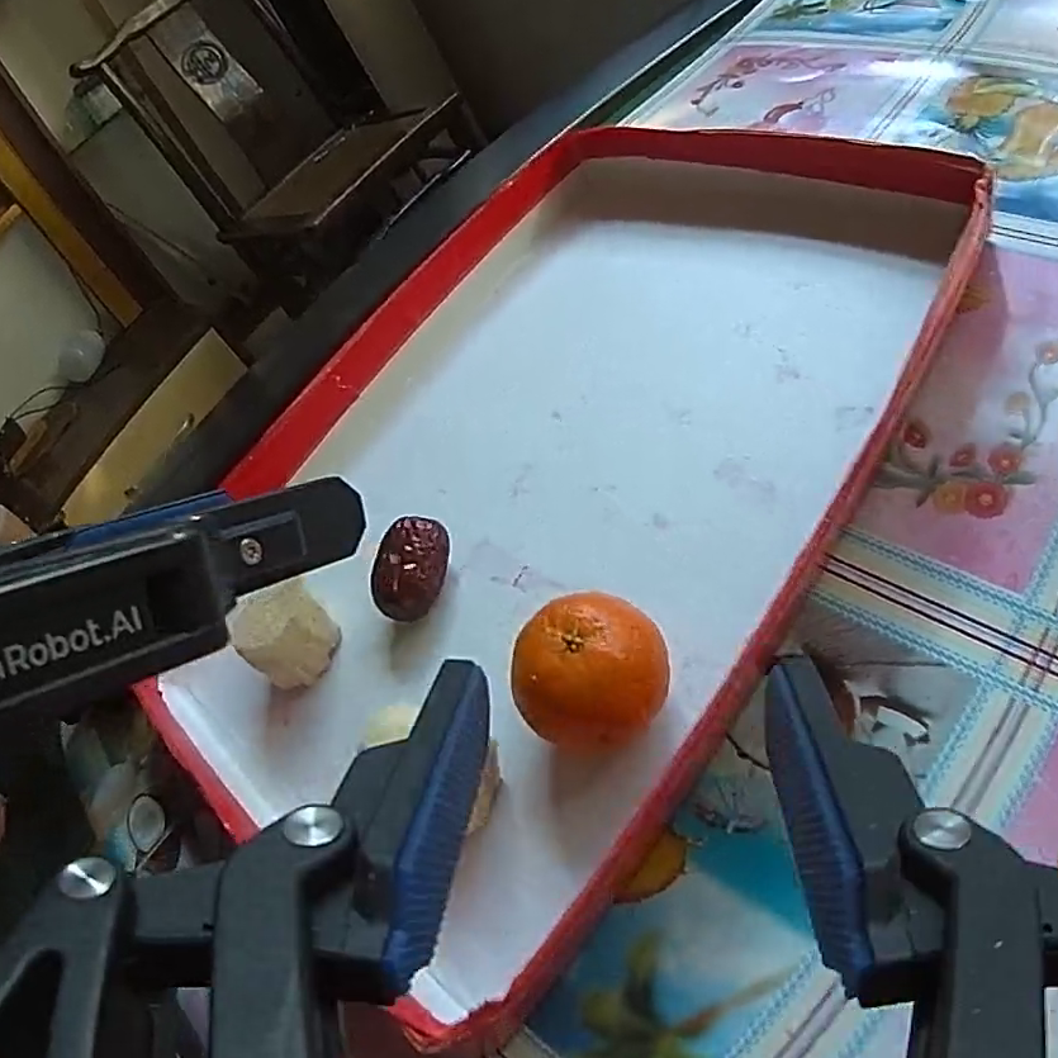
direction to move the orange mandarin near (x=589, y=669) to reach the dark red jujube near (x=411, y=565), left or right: left
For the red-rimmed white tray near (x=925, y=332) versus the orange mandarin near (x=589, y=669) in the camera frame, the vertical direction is up.
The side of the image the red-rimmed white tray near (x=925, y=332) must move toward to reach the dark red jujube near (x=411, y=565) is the left.
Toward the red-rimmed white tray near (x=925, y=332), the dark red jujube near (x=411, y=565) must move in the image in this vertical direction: up.
